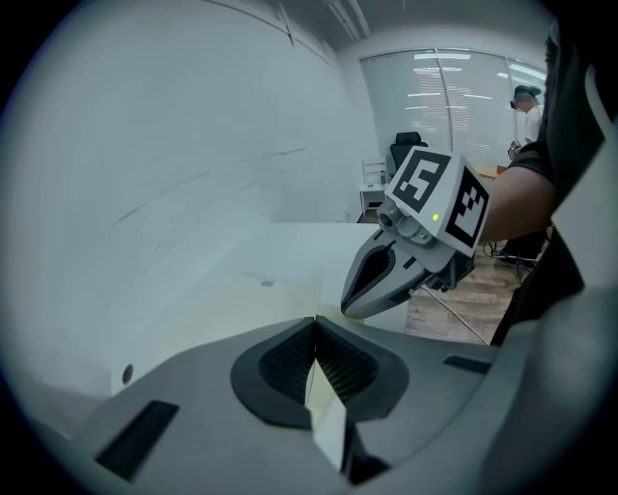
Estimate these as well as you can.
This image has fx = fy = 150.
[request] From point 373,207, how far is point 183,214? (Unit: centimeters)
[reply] Approx. 249.1 cm.
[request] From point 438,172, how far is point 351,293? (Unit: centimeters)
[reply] Approx. 14.9 cm.
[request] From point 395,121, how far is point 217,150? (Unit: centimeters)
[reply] Approx. 233.5 cm.
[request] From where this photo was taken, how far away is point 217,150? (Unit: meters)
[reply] Approx. 0.445 m.
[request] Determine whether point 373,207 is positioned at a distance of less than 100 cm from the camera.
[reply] No.
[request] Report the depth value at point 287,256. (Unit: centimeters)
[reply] Approx. 43.1 cm.
